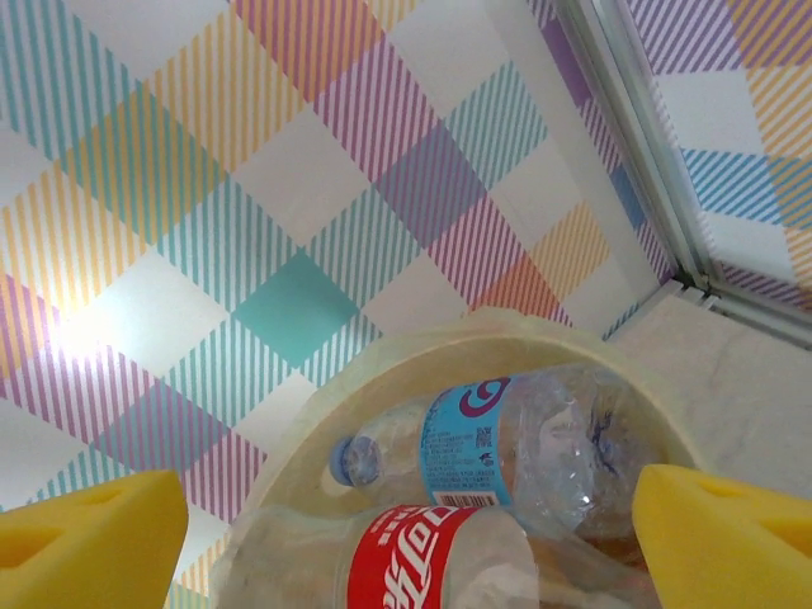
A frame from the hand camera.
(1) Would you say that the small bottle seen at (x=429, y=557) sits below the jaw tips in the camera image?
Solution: Yes.
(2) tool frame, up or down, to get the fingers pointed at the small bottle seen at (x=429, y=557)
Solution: The gripper should go down.
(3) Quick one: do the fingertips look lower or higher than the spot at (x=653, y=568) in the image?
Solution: The fingertips are higher in the image.
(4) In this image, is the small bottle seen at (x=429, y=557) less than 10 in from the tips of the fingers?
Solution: yes
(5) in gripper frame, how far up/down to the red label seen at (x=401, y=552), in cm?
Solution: Move the gripper 9.9 cm down.
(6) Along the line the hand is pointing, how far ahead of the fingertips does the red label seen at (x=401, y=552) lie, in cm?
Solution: 6.3 cm ahead.
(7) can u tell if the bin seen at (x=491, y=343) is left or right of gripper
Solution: Right for the bin seen at (x=491, y=343).
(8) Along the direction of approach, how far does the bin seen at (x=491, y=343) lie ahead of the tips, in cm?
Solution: 19.0 cm ahead.
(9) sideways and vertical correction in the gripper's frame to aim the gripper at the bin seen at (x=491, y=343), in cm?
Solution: Shift 5.2 cm right and 7.9 cm down.
